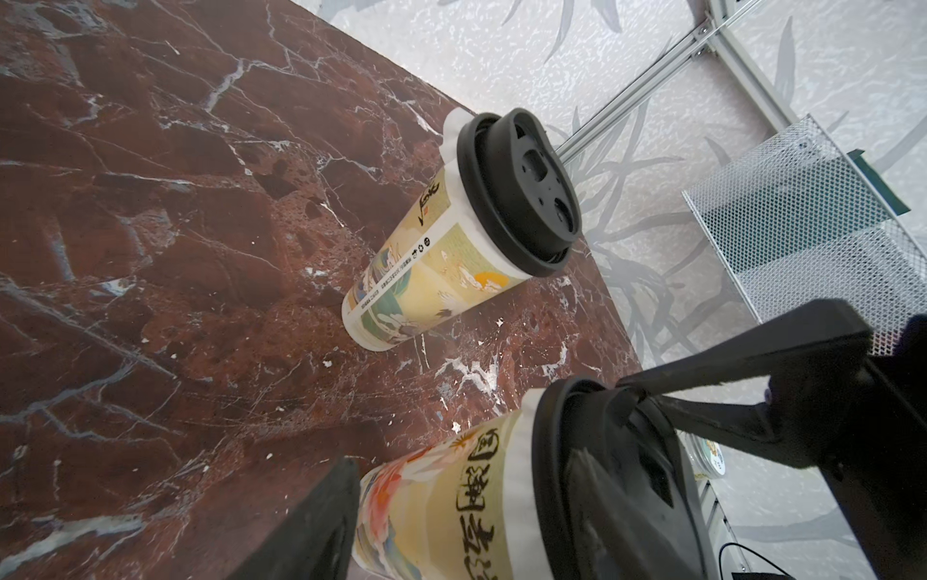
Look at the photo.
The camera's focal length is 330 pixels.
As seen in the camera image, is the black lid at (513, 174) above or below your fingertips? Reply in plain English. In the camera image, the black lid at (513, 174) is above the fingertips.
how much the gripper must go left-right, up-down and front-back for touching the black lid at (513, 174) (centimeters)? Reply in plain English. 2.3 centimetres right, 6.5 centimetres up and 8.7 centimetres forward from the fingertips.
